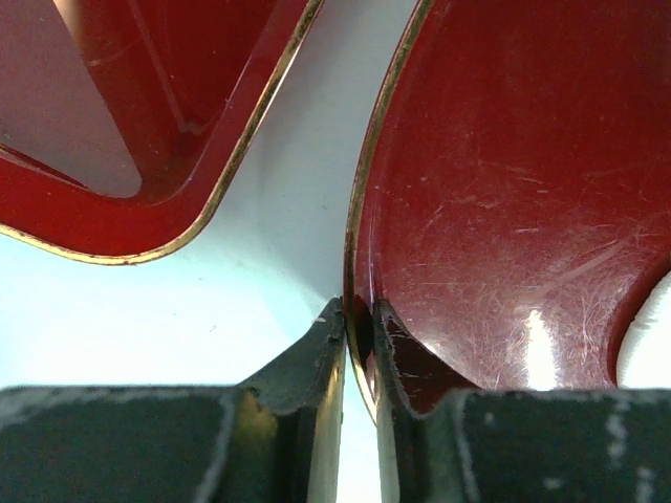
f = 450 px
The distance between the lens and the point at (423,52) is 112 mm.
The distance between the lens and the point at (187,173) is 127 mm.
The distance between the lens and the point at (410,79) is 114 mm.
The distance between the lens and the point at (296,189) is 134 mm.
The distance between the lens and the point at (384,371) is 89 mm.
The distance between the lens and the point at (257,380) is 82 mm.
The 3D distance between the point at (423,52) and the point at (252,160) comes to 54 mm.
